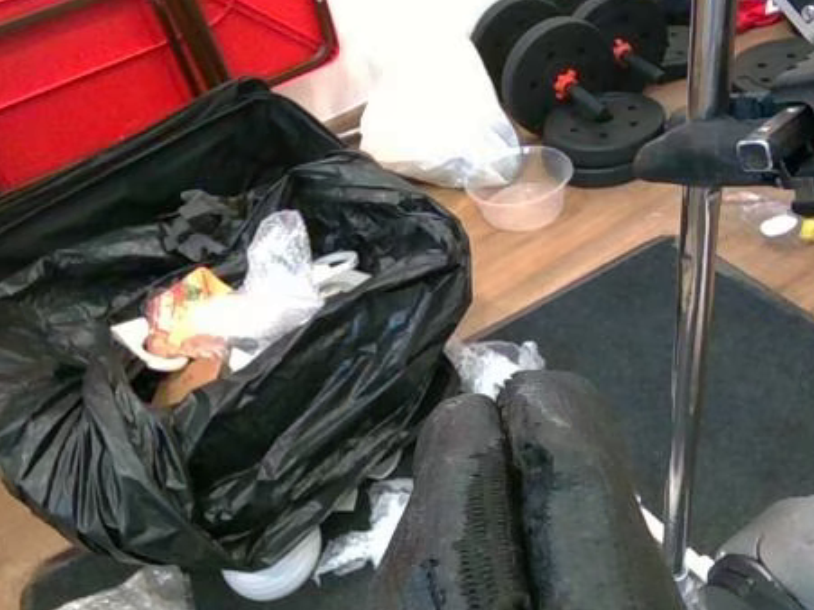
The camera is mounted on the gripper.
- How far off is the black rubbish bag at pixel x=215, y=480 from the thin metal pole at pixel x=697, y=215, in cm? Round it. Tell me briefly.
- approx 54 cm
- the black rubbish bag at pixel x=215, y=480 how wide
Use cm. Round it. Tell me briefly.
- Somewhere near 49 cm.
